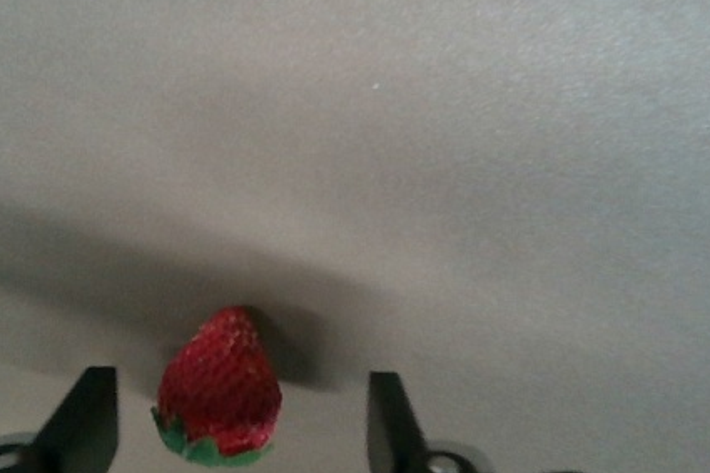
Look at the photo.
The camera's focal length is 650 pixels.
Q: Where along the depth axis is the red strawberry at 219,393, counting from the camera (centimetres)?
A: The camera is 15 cm from the red strawberry at 219,393.
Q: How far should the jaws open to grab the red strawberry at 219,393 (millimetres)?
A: Approximately 30 mm.
